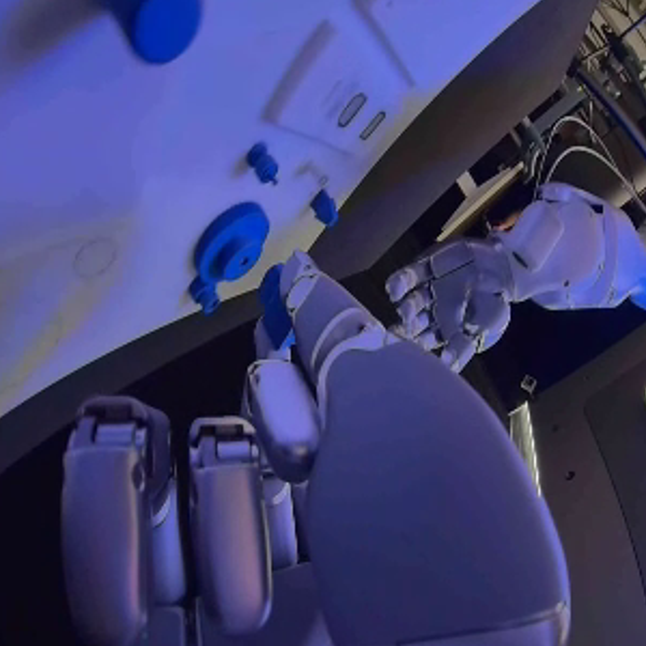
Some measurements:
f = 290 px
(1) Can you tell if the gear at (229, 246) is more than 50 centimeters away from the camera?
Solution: no
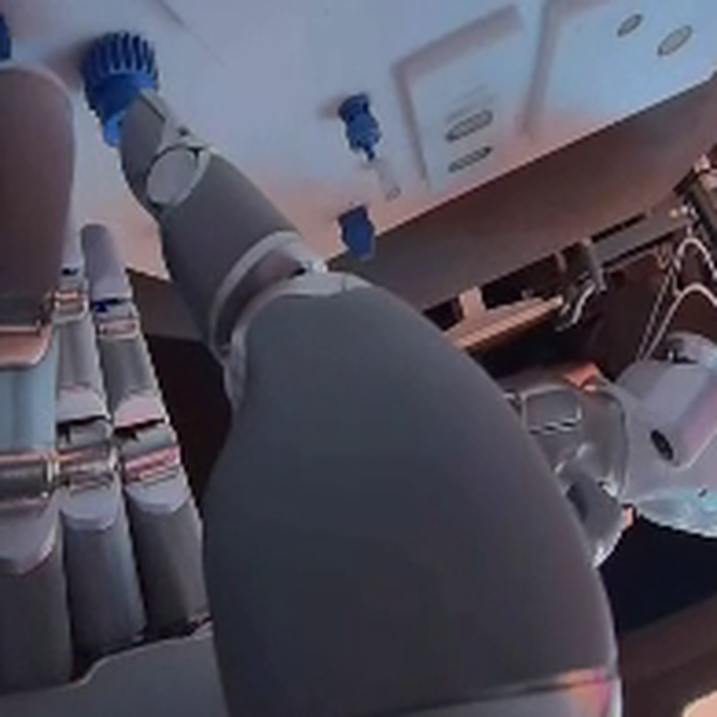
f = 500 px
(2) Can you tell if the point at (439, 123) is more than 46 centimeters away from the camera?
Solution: no
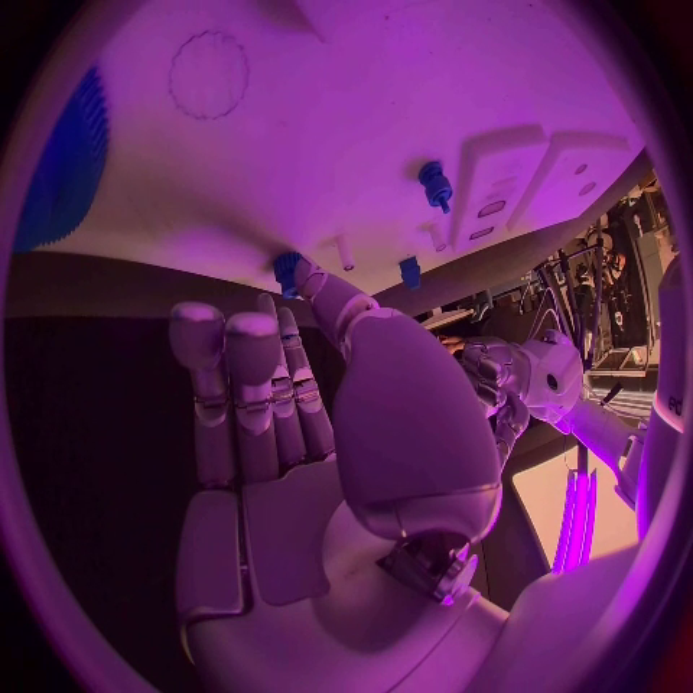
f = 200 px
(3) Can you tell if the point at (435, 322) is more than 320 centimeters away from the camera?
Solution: no
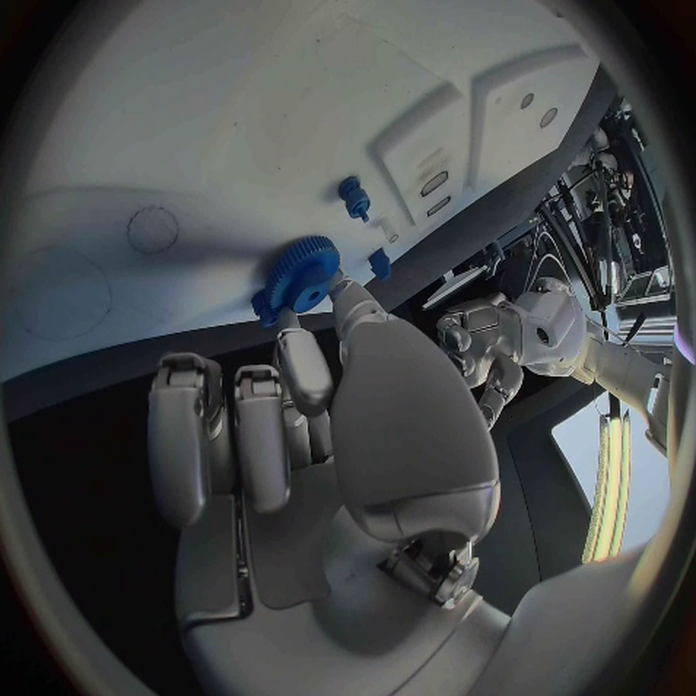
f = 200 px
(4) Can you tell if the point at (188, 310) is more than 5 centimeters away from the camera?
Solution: yes
